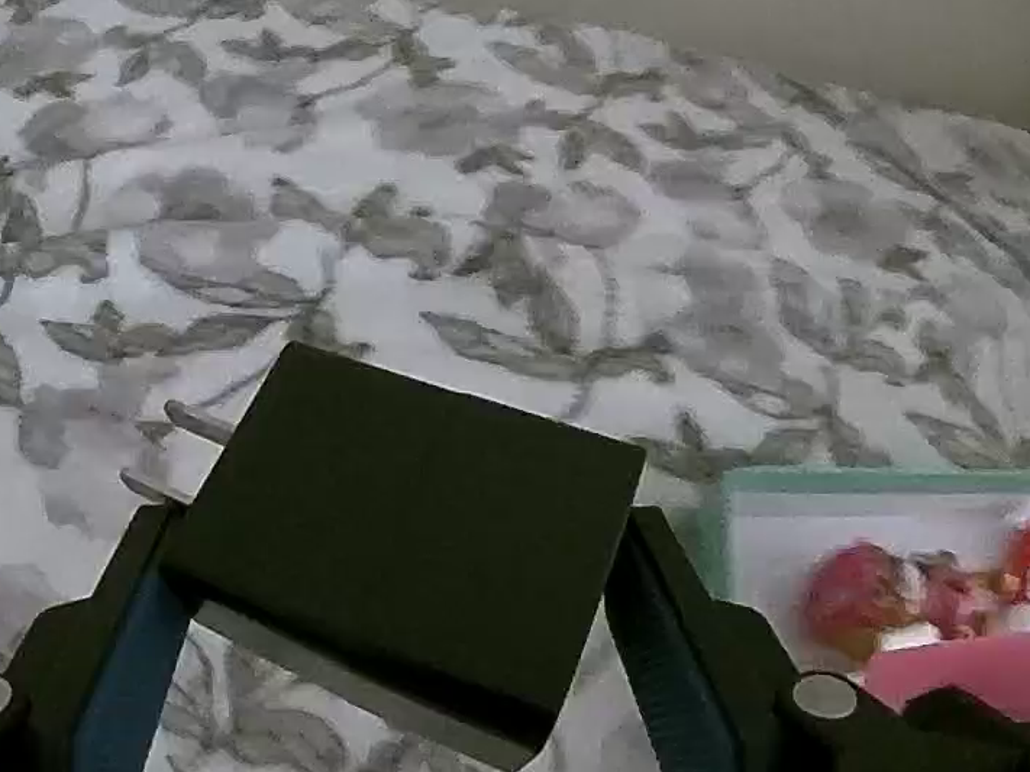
(1) What does the black plug-in charger block at (399, 529) measure across? Tell me briefly.
Solution: Best guess: 2 inches.
